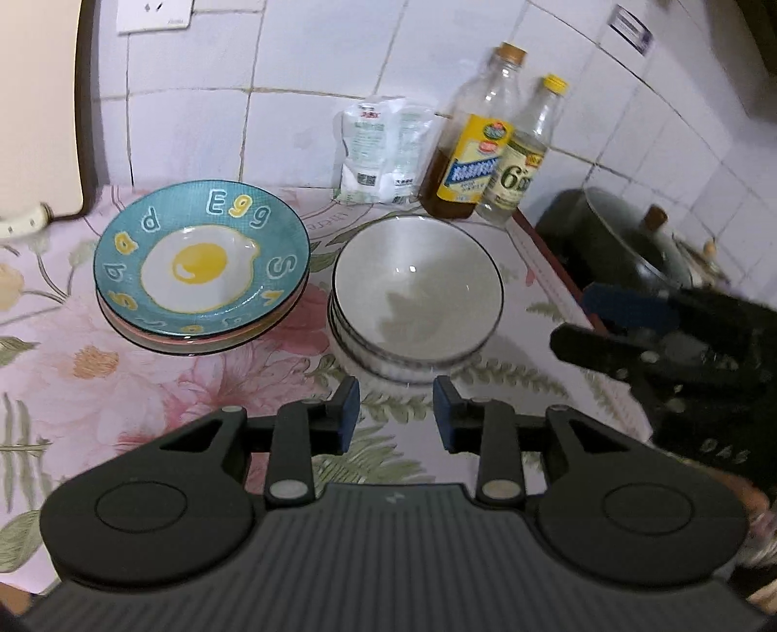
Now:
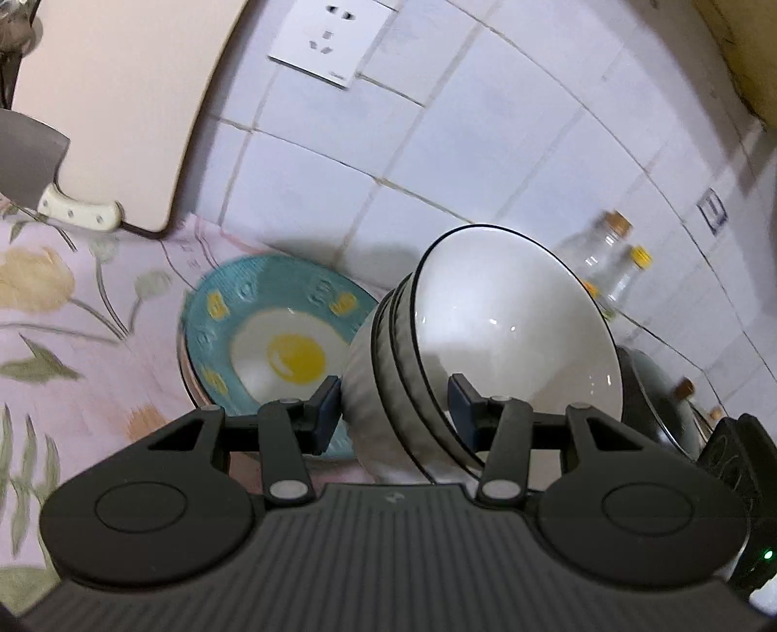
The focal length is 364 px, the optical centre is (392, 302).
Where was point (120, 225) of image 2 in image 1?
[50, 220]
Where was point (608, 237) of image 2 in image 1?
[504, 70]
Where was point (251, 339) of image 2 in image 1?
[157, 260]
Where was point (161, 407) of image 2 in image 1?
[97, 342]
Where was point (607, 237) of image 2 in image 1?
[503, 71]
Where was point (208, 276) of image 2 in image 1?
[111, 222]
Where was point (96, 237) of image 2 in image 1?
[33, 237]
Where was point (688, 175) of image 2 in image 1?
out of view
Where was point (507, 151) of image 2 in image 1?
[360, 20]
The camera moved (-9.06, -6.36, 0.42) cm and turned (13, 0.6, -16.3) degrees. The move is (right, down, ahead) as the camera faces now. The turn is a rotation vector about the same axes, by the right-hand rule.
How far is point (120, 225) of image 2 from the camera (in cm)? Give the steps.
Match in image 1: (50, 220)
Lens distortion: too large to triangulate
Depth by eye ≈ 29.6 cm
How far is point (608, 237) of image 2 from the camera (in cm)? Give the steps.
Match in image 1: (504, 70)
Lens distortion: too large to triangulate
Depth by eye ≈ 42.0 cm
